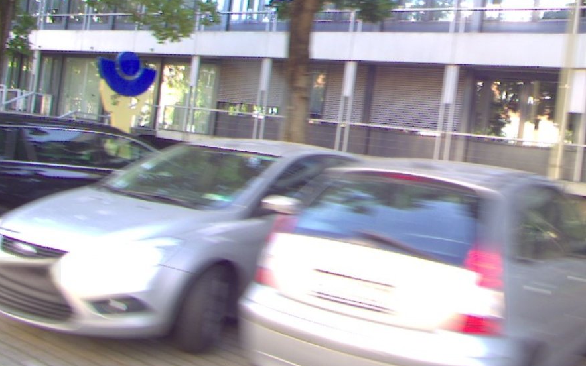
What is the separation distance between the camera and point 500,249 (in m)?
3.22

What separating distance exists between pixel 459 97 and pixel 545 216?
1658 cm

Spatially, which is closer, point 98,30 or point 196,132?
point 196,132

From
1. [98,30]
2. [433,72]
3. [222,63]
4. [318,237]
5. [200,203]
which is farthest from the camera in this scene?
[98,30]

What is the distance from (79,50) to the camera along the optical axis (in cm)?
3119

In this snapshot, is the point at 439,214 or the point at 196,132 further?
the point at 196,132

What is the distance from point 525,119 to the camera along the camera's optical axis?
59.8 feet

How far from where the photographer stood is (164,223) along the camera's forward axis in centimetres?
480

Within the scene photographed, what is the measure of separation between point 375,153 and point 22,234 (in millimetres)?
17715

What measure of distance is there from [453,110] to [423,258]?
16.1 m

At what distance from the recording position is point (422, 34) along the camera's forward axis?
1941 cm

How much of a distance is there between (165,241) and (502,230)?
2290 millimetres

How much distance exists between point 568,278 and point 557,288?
214 mm

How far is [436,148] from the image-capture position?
18862 millimetres

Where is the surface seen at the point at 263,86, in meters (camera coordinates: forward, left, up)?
(23.78, 0.97, 3.29)

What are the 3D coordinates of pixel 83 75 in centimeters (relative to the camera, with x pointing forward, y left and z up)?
(3417, 989, 503)

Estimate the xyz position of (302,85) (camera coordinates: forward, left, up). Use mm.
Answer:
(11602, -192, 1652)

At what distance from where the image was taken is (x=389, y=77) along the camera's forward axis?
21.6 m

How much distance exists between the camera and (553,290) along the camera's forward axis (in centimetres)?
363

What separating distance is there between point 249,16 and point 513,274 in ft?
79.1

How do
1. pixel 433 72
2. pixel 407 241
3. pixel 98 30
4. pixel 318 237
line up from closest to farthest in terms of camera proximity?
pixel 407 241 < pixel 318 237 < pixel 433 72 < pixel 98 30

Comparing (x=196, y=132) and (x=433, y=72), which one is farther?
(x=196, y=132)

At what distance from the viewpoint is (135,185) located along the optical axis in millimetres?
5971
